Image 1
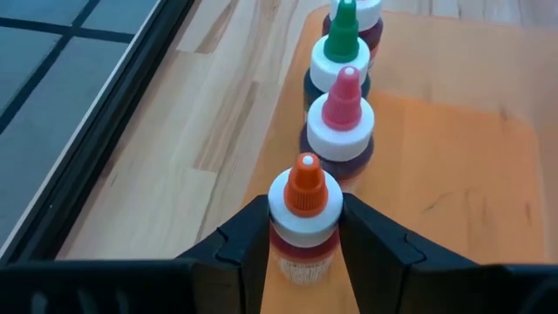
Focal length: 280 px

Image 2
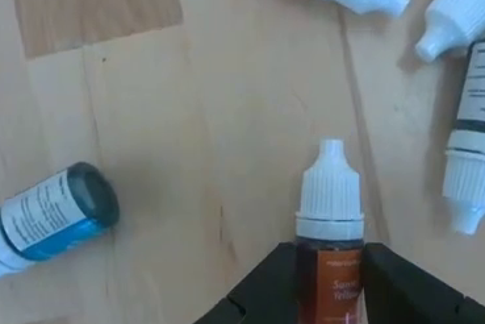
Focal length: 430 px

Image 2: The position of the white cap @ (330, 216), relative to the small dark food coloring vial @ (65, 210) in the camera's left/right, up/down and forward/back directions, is 0.065m to the right, 0.002m down and 0.001m forward.
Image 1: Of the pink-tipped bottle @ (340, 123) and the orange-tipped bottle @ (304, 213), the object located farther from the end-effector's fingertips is the pink-tipped bottle.
